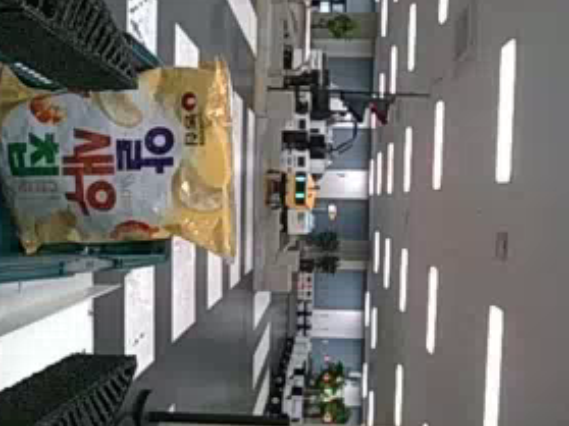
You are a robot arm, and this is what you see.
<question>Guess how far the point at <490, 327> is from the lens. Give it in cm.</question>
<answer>405.5cm</answer>
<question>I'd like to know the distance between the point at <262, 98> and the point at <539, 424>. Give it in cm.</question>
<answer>504.6cm</answer>
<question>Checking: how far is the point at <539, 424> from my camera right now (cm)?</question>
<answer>311.9cm</answer>
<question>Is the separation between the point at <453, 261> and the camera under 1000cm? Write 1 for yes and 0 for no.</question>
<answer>1</answer>
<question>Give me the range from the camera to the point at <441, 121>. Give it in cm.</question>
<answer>618.1cm</answer>
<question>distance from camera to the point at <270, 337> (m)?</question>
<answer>8.822m</answer>
